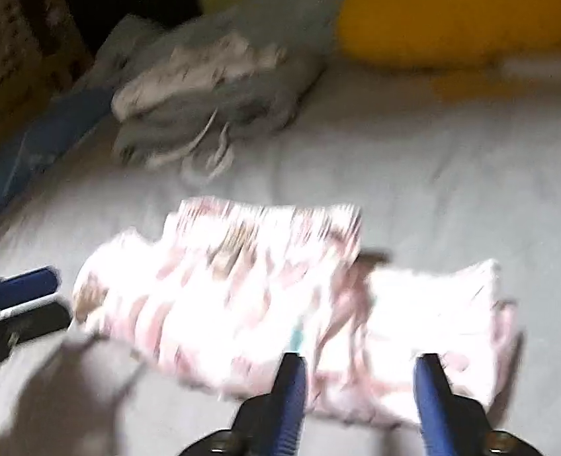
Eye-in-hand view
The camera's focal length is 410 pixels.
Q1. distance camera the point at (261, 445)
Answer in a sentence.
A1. I'd say 0.08m.

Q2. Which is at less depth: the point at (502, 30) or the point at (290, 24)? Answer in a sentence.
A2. Pretty sure it's the point at (502, 30).

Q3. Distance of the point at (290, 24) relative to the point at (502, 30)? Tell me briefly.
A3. Close to 0.48m.

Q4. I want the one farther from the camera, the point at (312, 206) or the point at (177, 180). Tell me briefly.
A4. The point at (177, 180), by depth.

